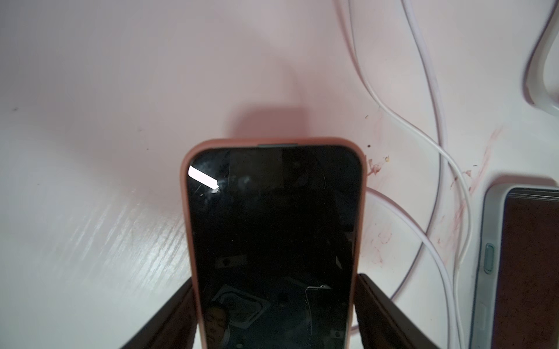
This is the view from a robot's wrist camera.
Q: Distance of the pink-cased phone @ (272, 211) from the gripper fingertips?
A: 4.1 cm
